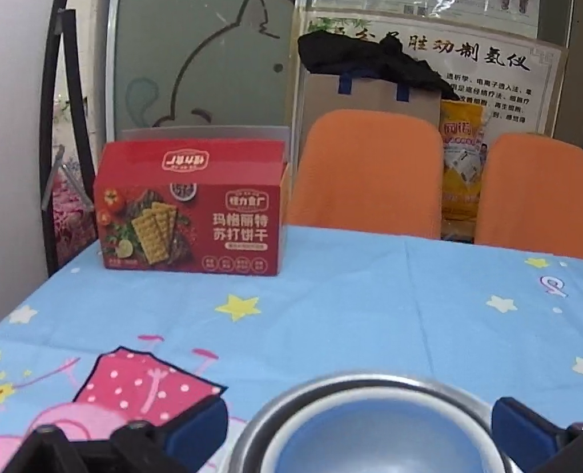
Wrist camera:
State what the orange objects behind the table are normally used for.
sitting on
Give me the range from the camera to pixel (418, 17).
1.291 m
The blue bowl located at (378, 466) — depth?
0.213 m
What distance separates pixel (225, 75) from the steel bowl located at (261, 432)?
1.528 m
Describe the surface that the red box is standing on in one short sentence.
It is standing on a table covered with a light blue cloth printed with stars.
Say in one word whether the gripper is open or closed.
open
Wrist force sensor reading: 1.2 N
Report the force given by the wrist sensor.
1.2 N
